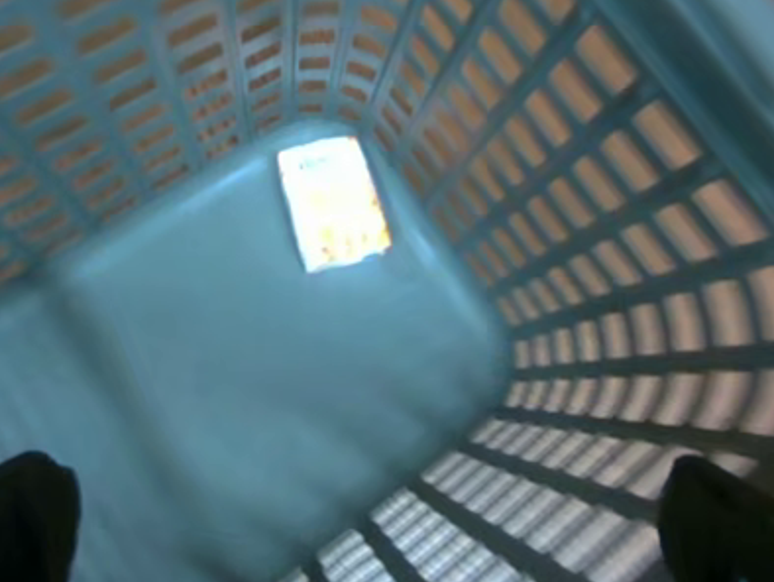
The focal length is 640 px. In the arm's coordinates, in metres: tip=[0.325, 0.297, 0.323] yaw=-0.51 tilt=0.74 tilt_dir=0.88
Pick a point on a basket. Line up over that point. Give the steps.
Basket: at (668, 284)
Where the gripper would land: (279, 443)
Gap right in the image ≈ 0.146 m
Gap up in the image ≈ 0.065 m
Image right, in the arm's axes = (cos(yaw), sin(yaw)) = (cos(-0.51), sin(-0.51)) = (0.873, -0.488)
Image up, in the arm's axes = (-sin(yaw), cos(yaw)) = (0.488, 0.873)
Move = gap right × image right + gap up × image up = 0.146 × (0.873, -0.488) + 0.065 × (0.488, 0.873) = (0.159, -0.015) m
New position = tip + move = (0.325, 0.297) + (0.159, -0.015) = (0.484, 0.282) m
Length of the move = √(0.159² + (-0.015)²) = 0.160 m
Lined up before the move (within 0.02 m)? 0.160 ≥ 0.02, so no
